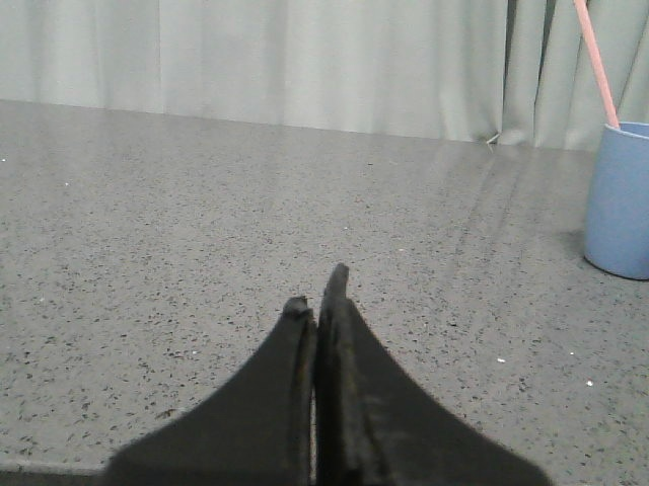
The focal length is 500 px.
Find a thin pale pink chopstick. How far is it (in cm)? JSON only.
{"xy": [602, 85], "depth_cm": 36.6}
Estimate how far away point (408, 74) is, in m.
0.75
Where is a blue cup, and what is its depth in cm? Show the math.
Position in the image: (616, 242)
Edges: (617, 129), (617, 274)
Span in the image = 274 - 129 = 145 px
Physical span ≈ 10.8 cm
Depth = focal length * physical span / span in the image = 500 * 10.8 / 145 = 37.2 cm
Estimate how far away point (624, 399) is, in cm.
24.7
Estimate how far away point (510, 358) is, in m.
0.27
